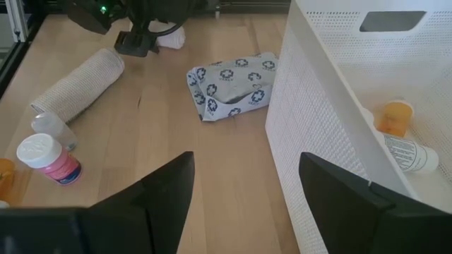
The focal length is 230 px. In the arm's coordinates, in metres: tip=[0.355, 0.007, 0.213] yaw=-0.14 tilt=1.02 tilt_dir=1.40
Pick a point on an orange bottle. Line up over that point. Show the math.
Orange bottle: at (394, 116)
Going straight down, the gripper lands at: (223, 248)
Error right in the picture ~ 0.285 m
Error up in the picture ~ 0.194 m
Picture right, in the arm's axes = (cos(yaw), sin(yaw)) = (cos(-0.14), sin(-0.14)) = (0.990, -0.140)
Picture up, in the arm's axes = (-sin(yaw), cos(yaw)) = (0.140, 0.990)
Move = error right * picture right + error up * picture up = 0.285 * (0.990, -0.140) + 0.194 * (0.140, 0.990) = (0.309, 0.152) m
Goal = tip + move = (0.355, 0.007) + (0.309, 0.152) = (0.664, 0.159) m
Distance to move = sqrt(0.309**2 + 0.152**2) = 0.344 m
Lined up before moving (within 0.02 m)? 0.344 >= 0.02, so no
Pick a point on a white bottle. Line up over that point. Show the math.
White bottle: at (411, 156)
Going straight down, the gripper lands at: (223, 248)
Error right in the picture ~ 0.267 m
Error up in the picture ~ 0.112 m
Picture right, in the arm's axes = (cos(yaw), sin(yaw)) = (cos(-0.14), sin(-0.14)) = (0.990, -0.140)
Picture up, in the arm's axes = (-sin(yaw), cos(yaw)) = (0.140, 0.990)
Move = error right * picture right + error up * picture up = 0.267 * (0.990, -0.140) + 0.112 * (0.140, 0.990) = (0.280, 0.074) m
Goal = tip + move = (0.355, 0.007) + (0.280, 0.074) = (0.635, 0.081) m
Distance to move = sqrt(0.280**2 + 0.074**2) = 0.290 m
Lined up before moving (within 0.02 m)? 0.290 >= 0.02, so no
